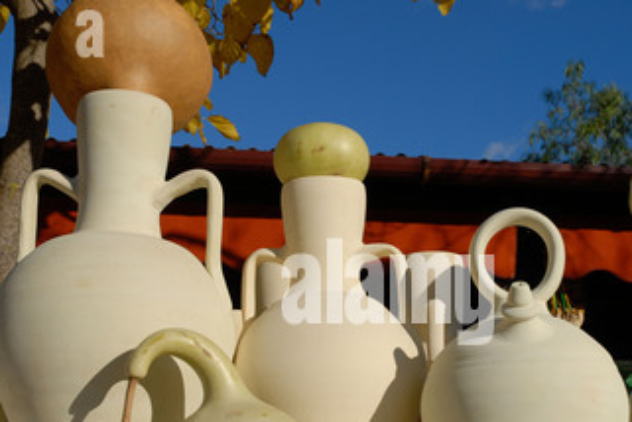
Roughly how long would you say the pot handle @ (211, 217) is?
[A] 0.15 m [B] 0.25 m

[A] 0.15 m

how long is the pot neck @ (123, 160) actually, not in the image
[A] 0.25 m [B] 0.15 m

[B] 0.15 m

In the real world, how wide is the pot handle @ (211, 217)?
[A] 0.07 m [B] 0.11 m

[A] 0.07 m

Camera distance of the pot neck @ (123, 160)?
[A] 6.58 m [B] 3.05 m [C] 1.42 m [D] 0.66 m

[C] 1.42 m

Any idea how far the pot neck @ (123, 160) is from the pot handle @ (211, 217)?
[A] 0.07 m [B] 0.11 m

[B] 0.11 m

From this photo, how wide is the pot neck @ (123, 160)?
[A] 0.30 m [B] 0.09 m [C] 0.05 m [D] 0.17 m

[B] 0.09 m

